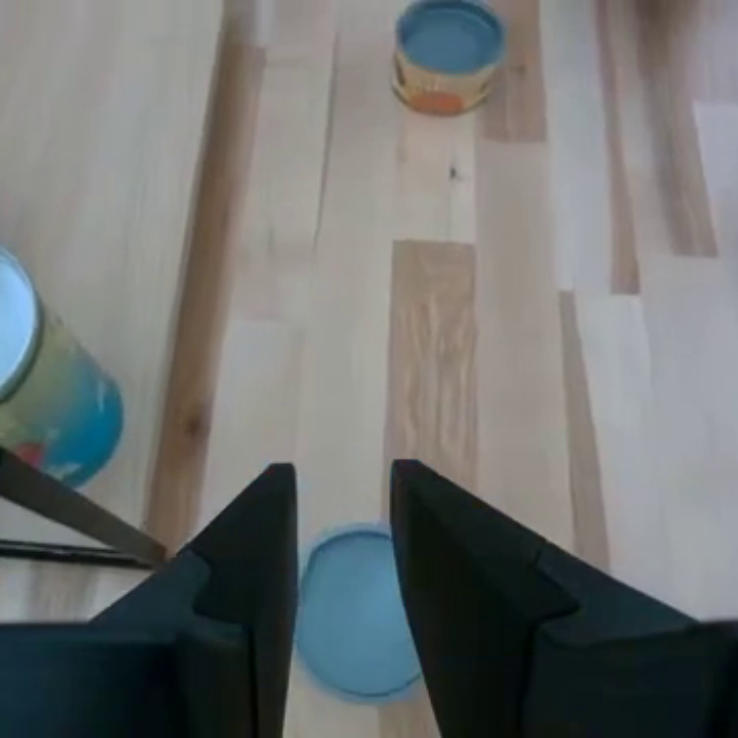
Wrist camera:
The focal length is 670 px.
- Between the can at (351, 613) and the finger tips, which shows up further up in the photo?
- The finger tips
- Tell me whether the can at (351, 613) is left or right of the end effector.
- Right
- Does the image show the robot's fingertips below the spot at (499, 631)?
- No
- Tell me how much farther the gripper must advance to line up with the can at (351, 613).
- 4.4 in
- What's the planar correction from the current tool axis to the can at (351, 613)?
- Right: 0.6 in, down: 4.6 in
